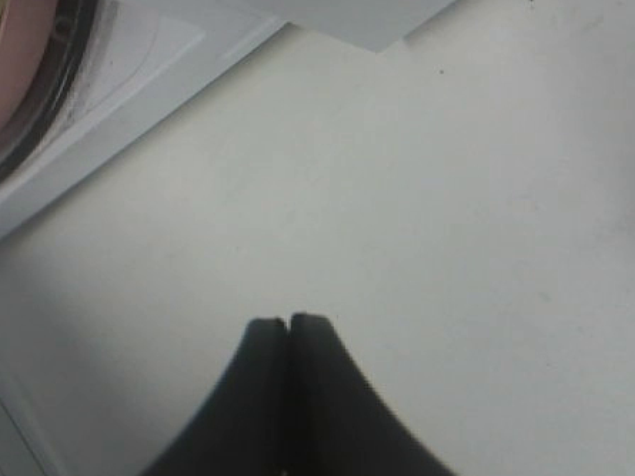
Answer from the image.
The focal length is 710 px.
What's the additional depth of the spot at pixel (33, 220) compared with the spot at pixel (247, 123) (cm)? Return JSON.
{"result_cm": 8.3}
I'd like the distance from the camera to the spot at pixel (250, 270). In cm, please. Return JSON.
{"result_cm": 31.7}
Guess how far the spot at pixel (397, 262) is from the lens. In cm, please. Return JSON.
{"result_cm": 27.6}
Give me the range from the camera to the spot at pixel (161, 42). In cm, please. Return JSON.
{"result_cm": 27.9}
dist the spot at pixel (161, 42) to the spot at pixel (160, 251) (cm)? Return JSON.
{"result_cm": 11.1}
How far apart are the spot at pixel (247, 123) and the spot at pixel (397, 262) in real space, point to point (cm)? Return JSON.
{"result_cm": 9.6}
